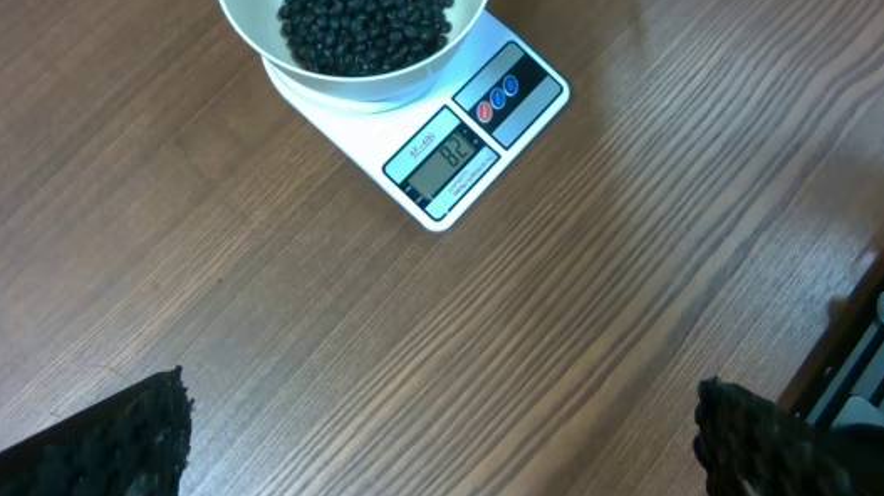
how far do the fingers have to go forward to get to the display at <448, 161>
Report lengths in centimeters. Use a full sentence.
Looking down the gripper's axis, the fingertips are behind the display at <448, 161> by 28.7 centimeters.
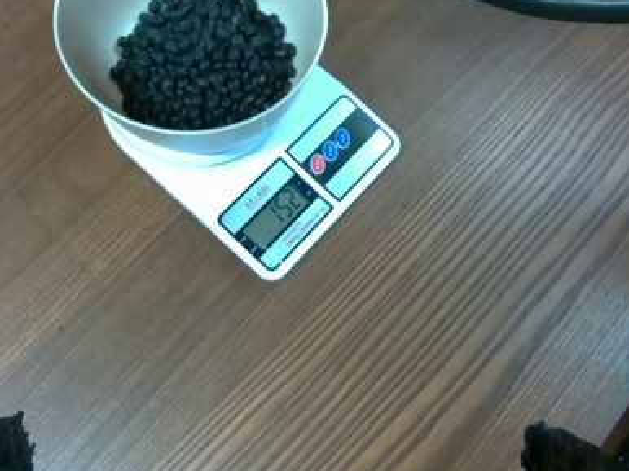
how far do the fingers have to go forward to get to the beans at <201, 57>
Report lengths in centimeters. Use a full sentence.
Looking down the gripper's axis, the fingertips are behind the beans at <201, 57> by 31.1 centimeters.
